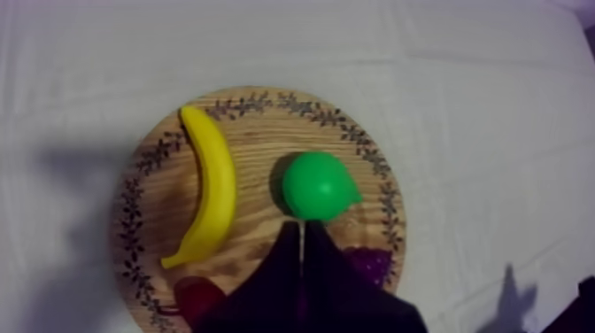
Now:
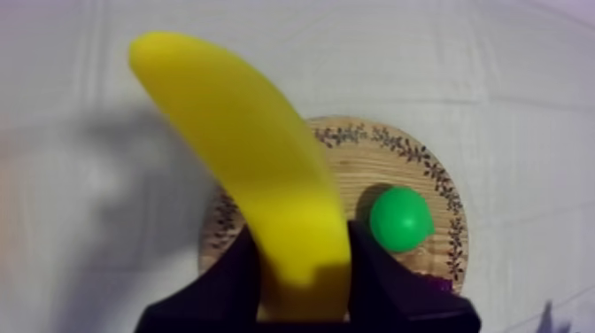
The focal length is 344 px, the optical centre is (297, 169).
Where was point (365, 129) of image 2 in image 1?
[269, 97]
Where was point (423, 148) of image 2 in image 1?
[337, 111]
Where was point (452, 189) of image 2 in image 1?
[376, 151]
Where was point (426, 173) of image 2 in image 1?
[343, 136]
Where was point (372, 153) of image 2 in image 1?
[280, 121]
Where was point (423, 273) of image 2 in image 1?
[357, 246]
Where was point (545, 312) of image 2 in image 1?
[507, 276]
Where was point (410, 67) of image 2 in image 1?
[315, 31]
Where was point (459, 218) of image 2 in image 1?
[388, 182]
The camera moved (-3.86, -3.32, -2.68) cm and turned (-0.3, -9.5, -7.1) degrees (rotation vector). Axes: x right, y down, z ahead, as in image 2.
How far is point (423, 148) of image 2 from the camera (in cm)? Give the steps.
In image 1: (337, 111)
Lens distortion: too large to triangulate
Depth by eye ≈ 39.7 cm
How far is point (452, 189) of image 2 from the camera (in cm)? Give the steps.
In image 1: (376, 151)
Lens distortion: too large to triangulate
Depth by eye ≈ 40.0 cm
